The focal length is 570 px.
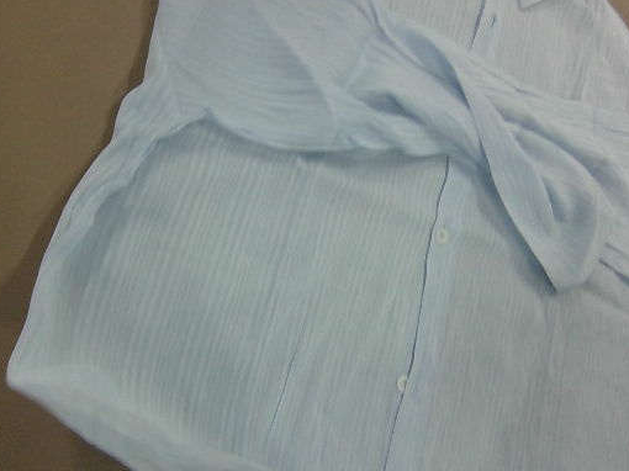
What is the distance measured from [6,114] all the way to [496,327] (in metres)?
0.339

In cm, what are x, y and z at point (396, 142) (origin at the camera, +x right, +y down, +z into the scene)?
(5.5, -6.3, 39.2)

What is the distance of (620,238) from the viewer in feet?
1.555

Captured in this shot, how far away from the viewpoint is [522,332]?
42.4 cm

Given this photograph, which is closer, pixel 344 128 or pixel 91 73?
pixel 91 73

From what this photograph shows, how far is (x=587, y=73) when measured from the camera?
0.504m

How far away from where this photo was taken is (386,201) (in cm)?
38.7

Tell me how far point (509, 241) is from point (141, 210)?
27.0 cm

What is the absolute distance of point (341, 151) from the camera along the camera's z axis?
37.3 centimetres

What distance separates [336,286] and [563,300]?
200 millimetres

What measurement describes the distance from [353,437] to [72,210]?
0.672ft

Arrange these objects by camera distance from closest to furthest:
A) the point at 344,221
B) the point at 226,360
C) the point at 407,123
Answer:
the point at 226,360 → the point at 344,221 → the point at 407,123

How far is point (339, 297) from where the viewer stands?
0.357 meters

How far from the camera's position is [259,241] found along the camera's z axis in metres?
0.339

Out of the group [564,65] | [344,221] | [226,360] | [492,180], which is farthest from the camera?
[564,65]

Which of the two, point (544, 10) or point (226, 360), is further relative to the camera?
point (544, 10)

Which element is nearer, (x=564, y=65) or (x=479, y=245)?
(x=479, y=245)

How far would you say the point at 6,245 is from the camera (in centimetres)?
28.6

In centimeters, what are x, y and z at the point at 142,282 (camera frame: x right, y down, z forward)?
(-9.2, 2.5, 30.4)

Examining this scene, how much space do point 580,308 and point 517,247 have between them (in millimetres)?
76

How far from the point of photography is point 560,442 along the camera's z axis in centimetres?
42.7

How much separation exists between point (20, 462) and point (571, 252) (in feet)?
1.304

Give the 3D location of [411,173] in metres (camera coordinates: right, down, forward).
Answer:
(0.067, -0.043, 0.401)
